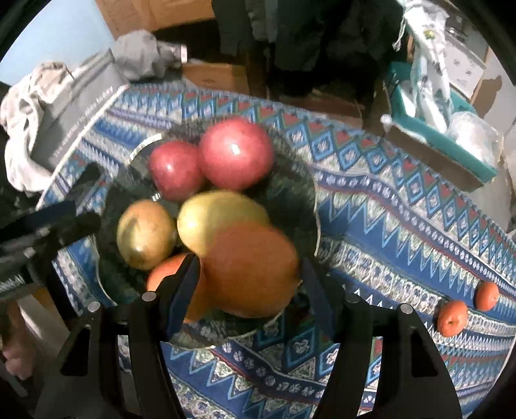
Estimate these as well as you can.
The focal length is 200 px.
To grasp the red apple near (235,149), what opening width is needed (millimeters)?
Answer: About 67 mm
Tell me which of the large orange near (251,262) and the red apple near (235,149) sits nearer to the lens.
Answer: The large orange
